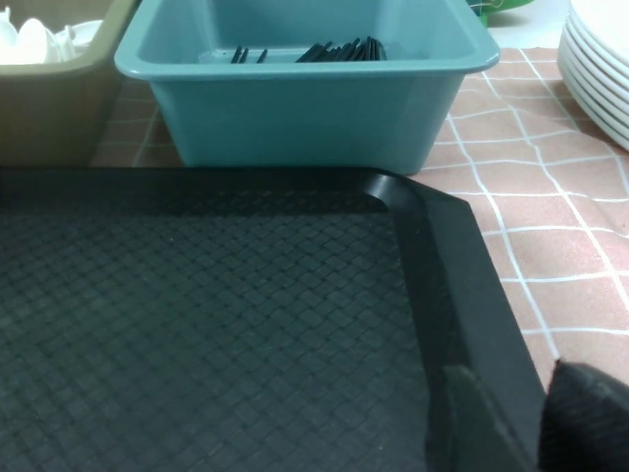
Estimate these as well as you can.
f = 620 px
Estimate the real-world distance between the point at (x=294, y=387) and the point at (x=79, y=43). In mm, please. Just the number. 415
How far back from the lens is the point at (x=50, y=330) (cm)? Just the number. 31
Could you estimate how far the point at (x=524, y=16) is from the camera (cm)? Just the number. 65
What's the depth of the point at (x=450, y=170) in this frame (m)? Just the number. 0.44
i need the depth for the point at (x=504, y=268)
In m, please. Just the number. 0.36
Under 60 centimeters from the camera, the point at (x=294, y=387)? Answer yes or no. Yes.
